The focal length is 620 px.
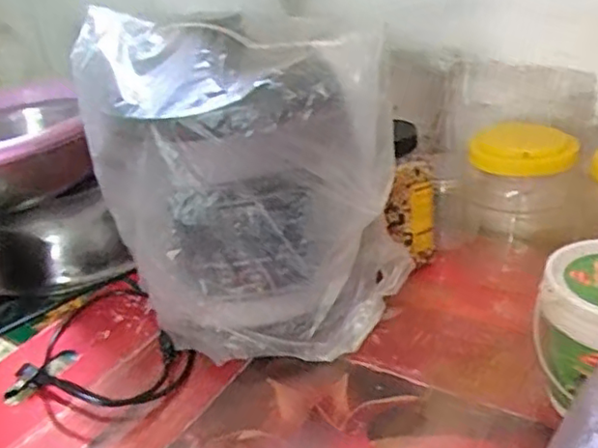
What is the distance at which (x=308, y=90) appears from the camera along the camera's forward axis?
54.0cm

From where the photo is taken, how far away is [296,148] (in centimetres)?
55.4

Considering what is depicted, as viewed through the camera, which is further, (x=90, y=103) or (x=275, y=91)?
(x=90, y=103)

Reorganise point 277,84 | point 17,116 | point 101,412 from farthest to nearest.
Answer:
point 17,116 > point 101,412 > point 277,84

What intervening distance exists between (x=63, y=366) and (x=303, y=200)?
343mm

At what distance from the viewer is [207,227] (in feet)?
1.921

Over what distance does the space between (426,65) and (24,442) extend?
627mm

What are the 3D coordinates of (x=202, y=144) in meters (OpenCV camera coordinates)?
(-0.085, -0.070, 0.547)

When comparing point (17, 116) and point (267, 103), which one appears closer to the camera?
point (267, 103)

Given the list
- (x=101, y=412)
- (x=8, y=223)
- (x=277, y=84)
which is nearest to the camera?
(x=277, y=84)

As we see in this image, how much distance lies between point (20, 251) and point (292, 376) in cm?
45.8

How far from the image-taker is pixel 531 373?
59.0 centimetres

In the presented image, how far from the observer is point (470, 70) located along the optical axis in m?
0.794

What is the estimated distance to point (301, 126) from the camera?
545mm

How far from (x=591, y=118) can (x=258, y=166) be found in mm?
407

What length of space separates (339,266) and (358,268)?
3.9cm

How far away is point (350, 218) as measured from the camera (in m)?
0.615

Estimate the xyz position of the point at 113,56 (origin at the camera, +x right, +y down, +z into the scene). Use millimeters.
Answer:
(-188, -170, 634)

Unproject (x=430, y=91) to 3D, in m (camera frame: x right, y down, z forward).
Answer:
(0.169, -0.171, 0.808)

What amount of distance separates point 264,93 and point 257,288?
188mm

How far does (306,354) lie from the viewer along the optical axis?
0.638m

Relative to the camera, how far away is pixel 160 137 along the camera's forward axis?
0.570 meters
